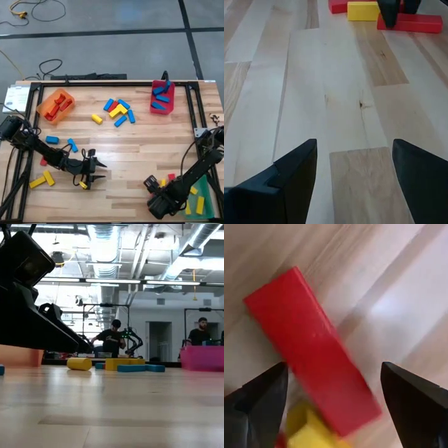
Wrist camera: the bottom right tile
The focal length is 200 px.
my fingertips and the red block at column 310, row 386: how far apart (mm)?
16 millimetres.
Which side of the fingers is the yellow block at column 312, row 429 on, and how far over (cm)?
1.2 centimetres left.
